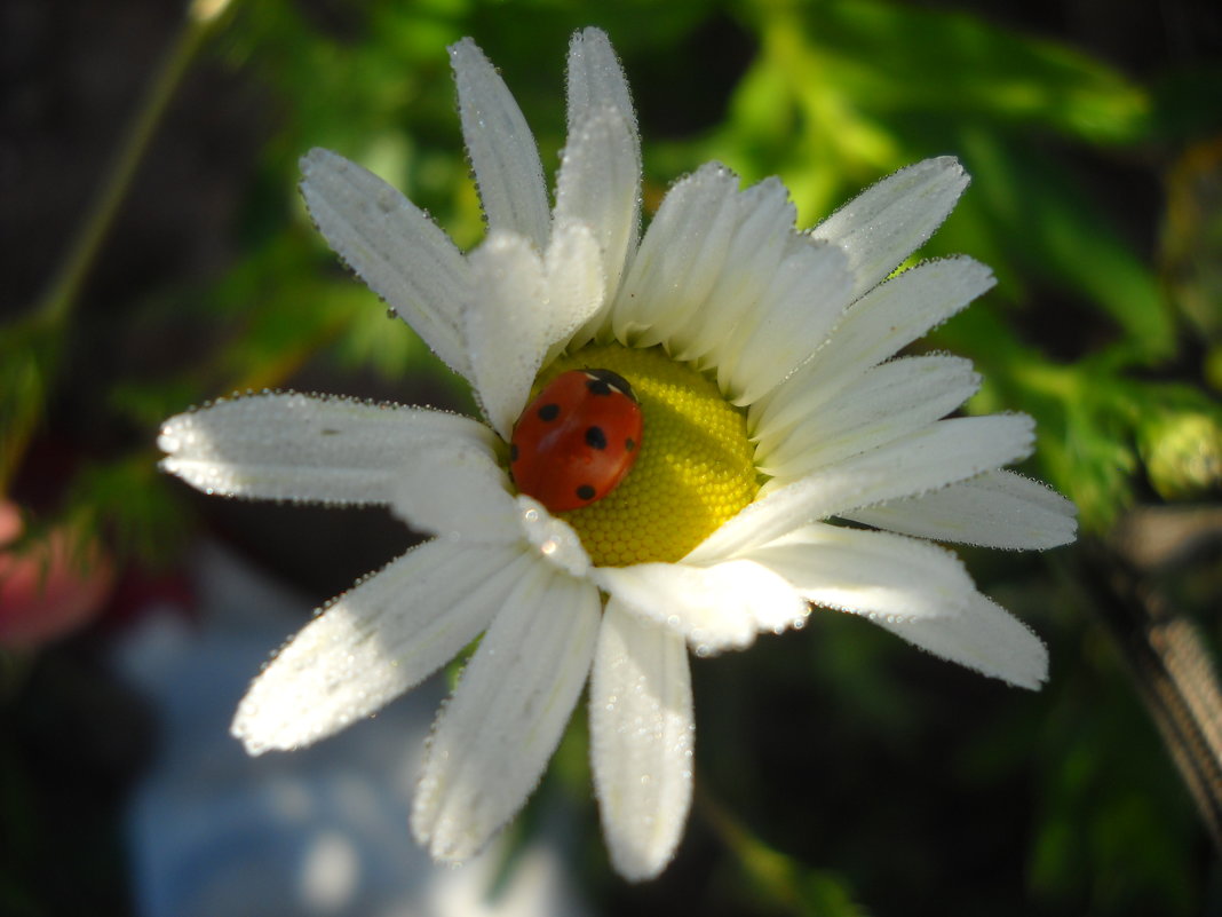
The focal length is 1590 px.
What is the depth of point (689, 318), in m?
0.078
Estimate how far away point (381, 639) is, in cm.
6.7
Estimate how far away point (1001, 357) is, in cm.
10.1
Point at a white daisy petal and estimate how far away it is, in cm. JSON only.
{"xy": [878, 479], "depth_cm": 6.7}
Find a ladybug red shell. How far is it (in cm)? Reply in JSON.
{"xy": [576, 439], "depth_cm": 6.9}
